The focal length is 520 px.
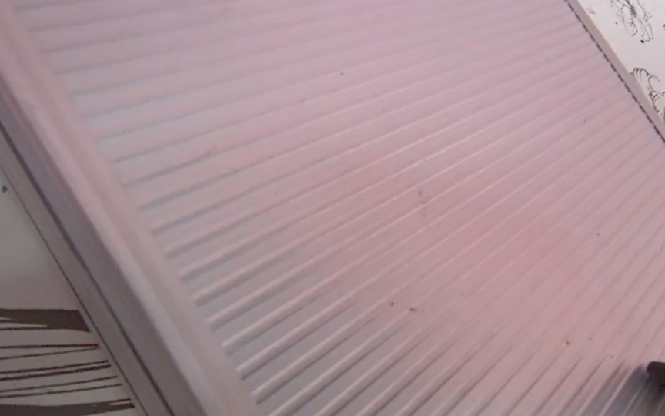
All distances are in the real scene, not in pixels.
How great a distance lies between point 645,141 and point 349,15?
0.391ft

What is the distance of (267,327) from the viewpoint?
97 millimetres

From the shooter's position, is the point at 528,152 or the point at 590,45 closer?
the point at 528,152

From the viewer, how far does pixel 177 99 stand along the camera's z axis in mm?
112

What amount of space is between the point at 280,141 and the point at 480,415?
6.9cm

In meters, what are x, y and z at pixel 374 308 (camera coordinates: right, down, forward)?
(0.009, 0.019, 0.105)

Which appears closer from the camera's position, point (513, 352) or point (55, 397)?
point (513, 352)

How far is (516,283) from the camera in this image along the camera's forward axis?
0.122m

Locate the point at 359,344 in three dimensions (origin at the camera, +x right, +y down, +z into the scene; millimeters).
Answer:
(6, 25, 101)

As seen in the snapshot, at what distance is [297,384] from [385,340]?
2.0cm

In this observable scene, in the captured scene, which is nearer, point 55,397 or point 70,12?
point 70,12

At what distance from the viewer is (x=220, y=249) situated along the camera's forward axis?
101 mm

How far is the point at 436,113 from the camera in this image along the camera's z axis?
0.448ft

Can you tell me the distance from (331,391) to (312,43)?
0.256ft

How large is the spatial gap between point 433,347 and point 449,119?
6.0 cm

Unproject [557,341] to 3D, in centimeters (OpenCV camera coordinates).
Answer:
(5.6, 3.1, 11.9)

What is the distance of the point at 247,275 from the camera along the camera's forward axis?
0.100 meters

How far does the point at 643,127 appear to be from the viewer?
182 mm

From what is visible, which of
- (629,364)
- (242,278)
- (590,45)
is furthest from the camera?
(590,45)

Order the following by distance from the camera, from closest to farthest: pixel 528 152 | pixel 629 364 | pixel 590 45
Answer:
1. pixel 629 364
2. pixel 528 152
3. pixel 590 45

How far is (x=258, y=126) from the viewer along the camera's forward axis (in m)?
0.116

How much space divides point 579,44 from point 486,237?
0.108 metres

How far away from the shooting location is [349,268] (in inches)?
4.24
